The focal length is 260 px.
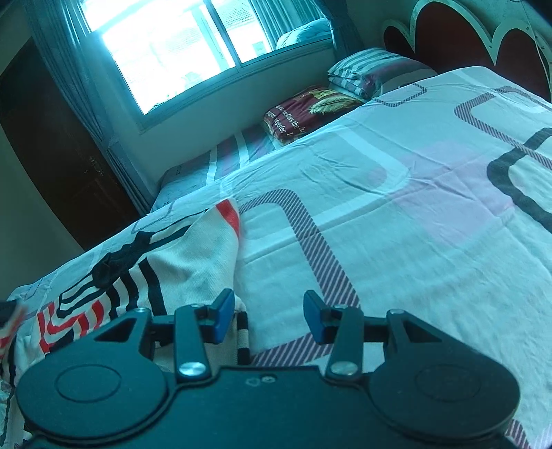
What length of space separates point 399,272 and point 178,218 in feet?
1.239

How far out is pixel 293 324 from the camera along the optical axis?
0.218 m

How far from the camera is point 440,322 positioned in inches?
6.38

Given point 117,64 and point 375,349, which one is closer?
point 375,349

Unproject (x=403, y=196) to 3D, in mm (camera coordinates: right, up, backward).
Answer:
(151, 47, -269)

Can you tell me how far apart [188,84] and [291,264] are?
6.298 ft

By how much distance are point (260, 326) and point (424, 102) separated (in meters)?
0.498

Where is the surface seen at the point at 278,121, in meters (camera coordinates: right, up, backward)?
(0.031, 0.615, -1.268)

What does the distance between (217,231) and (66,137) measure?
210.9 cm

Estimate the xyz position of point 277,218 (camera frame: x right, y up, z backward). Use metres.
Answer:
(0.006, 0.024, -0.332)

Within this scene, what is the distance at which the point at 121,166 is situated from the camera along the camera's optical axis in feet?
5.133

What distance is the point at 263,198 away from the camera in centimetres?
38.1

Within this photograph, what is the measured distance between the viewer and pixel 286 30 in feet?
7.468

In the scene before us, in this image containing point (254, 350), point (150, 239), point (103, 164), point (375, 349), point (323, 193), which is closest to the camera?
point (375, 349)

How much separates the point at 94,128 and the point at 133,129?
31.7 centimetres

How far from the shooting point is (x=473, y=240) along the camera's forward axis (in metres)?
0.191

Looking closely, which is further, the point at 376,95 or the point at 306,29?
the point at 306,29

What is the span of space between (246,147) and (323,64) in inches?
36.97

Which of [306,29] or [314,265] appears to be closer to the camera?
[314,265]

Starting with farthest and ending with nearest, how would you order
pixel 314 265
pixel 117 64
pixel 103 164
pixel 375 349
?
pixel 103 164, pixel 117 64, pixel 314 265, pixel 375 349

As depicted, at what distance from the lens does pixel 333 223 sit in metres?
0.284

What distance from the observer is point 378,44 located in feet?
4.773

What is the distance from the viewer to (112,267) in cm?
39.2
